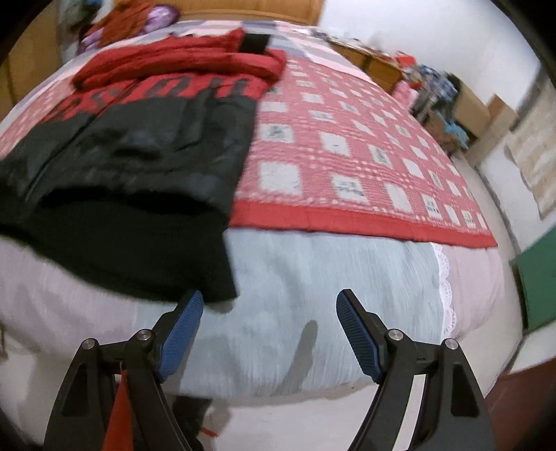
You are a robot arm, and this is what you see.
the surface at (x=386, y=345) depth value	2.7 inches
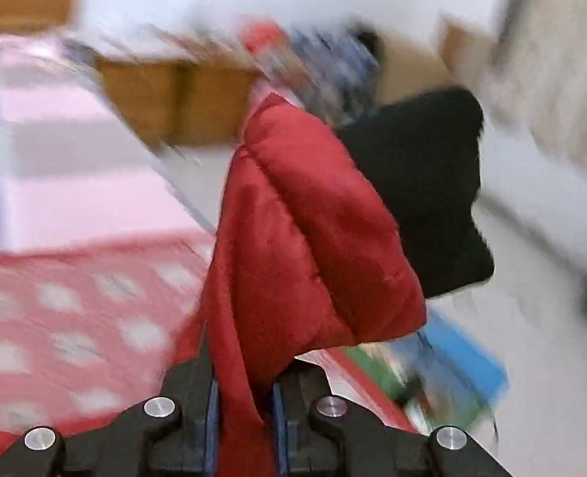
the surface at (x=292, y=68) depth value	81.2 inches
